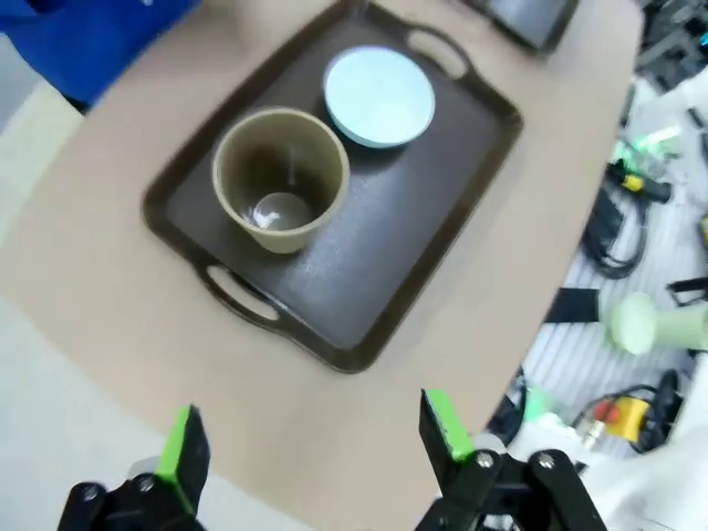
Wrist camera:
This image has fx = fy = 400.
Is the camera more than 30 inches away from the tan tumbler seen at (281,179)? nope
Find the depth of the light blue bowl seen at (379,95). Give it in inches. approximately 15.2 inches
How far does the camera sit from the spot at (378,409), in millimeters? approximately 408 millimeters
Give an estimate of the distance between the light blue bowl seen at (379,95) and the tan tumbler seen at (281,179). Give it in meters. approximately 0.135 meters
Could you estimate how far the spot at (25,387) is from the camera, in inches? approximately 20.0 inches
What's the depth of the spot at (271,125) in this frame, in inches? approximately 10.5 inches
